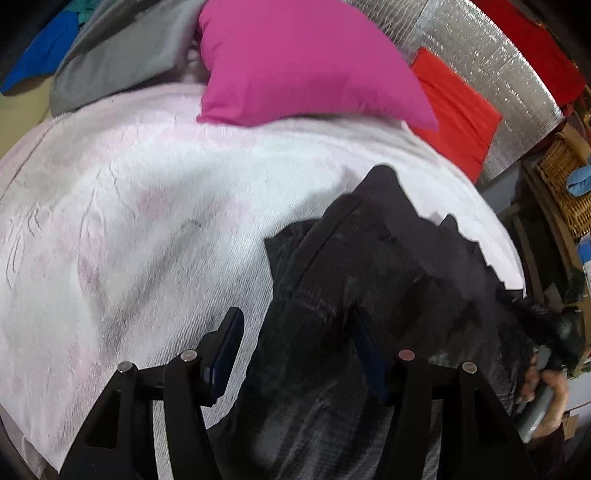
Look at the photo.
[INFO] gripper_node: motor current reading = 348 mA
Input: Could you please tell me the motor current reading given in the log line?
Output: The motor current reading is 348 mA.
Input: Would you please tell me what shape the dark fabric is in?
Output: It has an irregular, crumpled shape with folds and raised peaks.
Input: How far into the scene is pixel (307, 113), counting from the camera in mm?
Output: 312 mm
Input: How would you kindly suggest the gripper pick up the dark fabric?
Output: Pinch a raised fold of the fabric gently between the jaws and lift it slowly.
Input: The red cushion at (458, 110) or the pale pink blanket at (147, 221): which one is nearer the camera?
Output: the pale pink blanket
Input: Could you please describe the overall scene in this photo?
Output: A dark, crumpled piece of fabric lies on a pale, soft cover, with black gripper jaws reaching in from the bottom edge. Cushions and other fabrics are gathered toward the back, along with a shiny silver surface. A person's hand is visible at the right, next to a handheld device.
